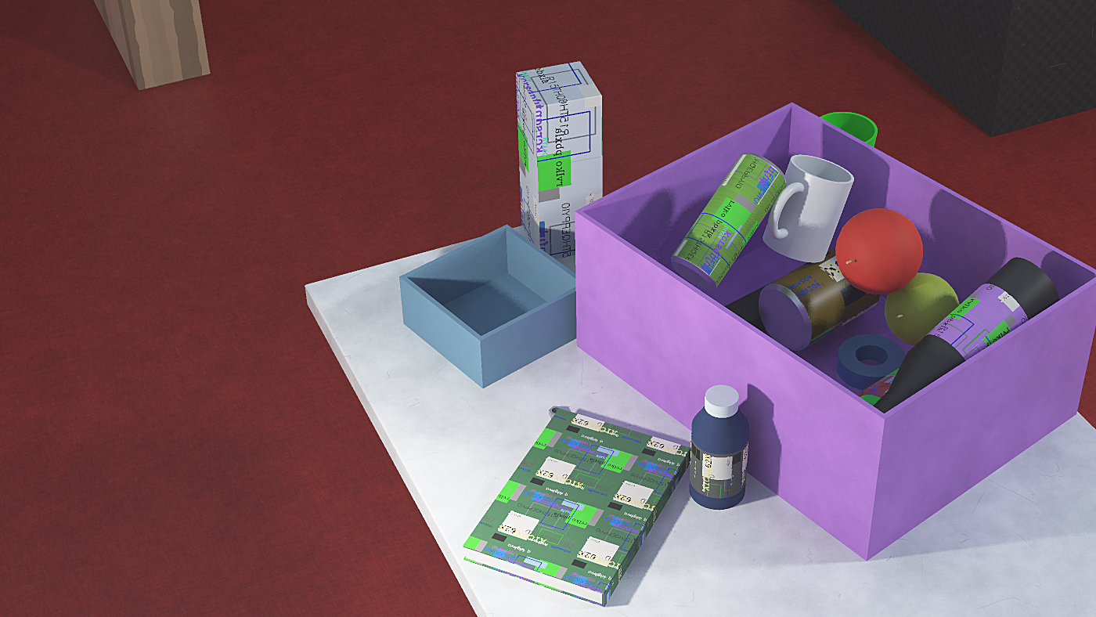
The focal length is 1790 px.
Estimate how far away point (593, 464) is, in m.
1.676
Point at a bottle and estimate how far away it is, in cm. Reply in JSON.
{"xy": [973, 327], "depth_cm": 160.4}
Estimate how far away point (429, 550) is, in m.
2.585
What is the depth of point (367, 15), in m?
3.826
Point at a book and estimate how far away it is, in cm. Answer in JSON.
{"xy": [578, 506], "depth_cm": 163.3}
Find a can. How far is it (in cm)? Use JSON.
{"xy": [728, 221], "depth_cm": 171.9}
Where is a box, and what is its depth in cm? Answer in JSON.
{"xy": [557, 152], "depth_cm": 187.3}
